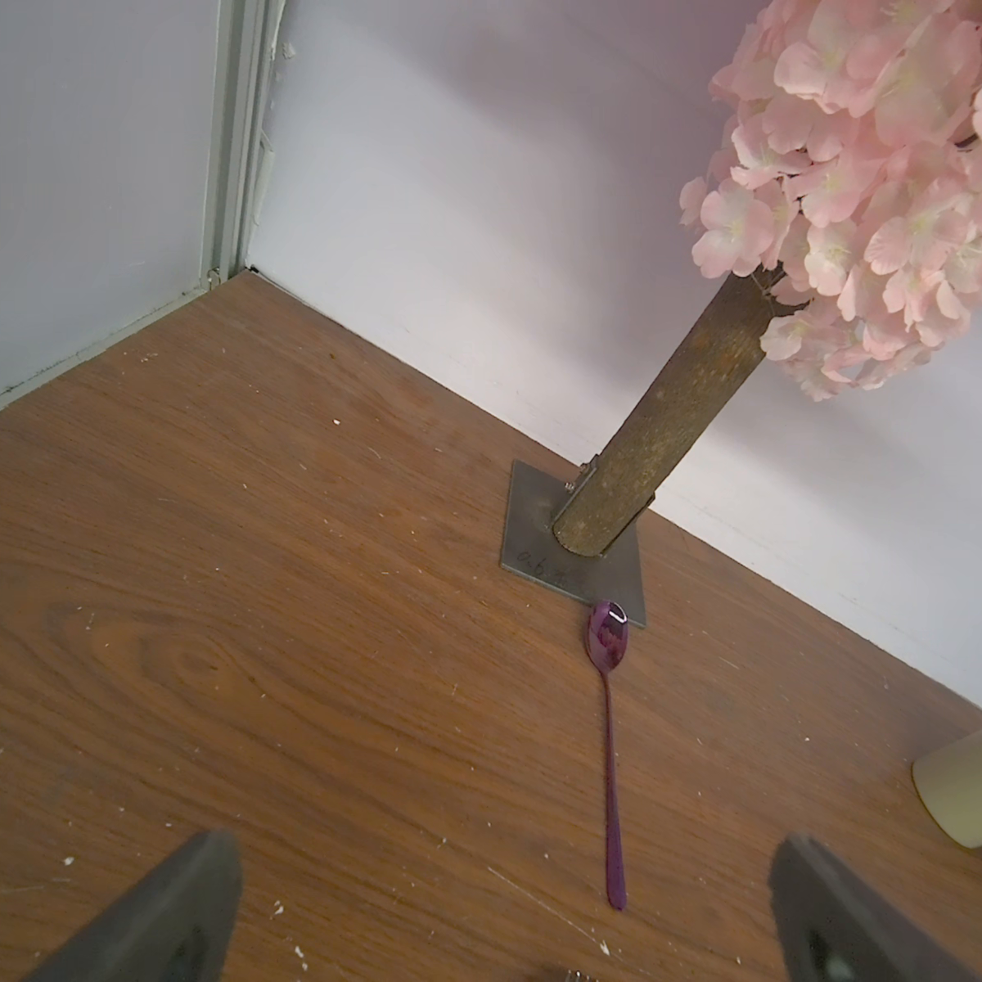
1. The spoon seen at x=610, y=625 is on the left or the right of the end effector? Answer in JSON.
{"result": "right"}
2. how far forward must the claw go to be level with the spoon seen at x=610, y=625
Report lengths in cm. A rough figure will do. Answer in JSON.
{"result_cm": 32}
